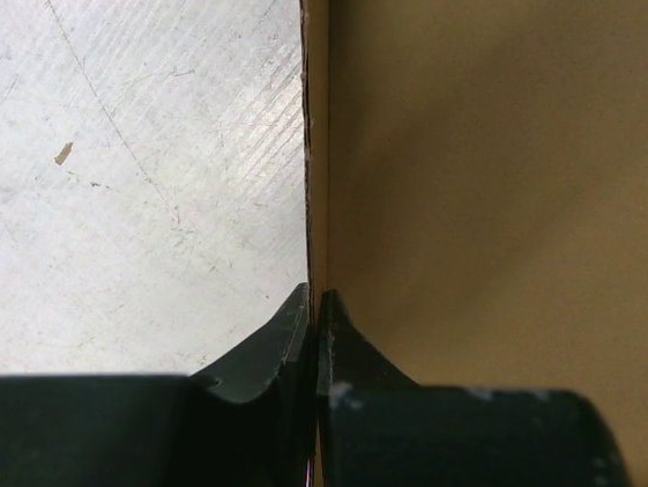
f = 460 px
> If I'm looking through this camera, how far away is the spot at <394, 9> in millimetres? Digits only.
147
> Guess how far the spot at <120, 339> is from the lens. Give it in millimetres. Digits only.
219
> Depth reading at the spot at <429, 66> in millimetres? Digits only.
152
> How far into the scene is the spot at <366, 10>, counting from the camera in millimetres? Digits only.
149
> The spot at <147, 257> nearer to the lens than the spot at <459, 43>? (Y/N)
N
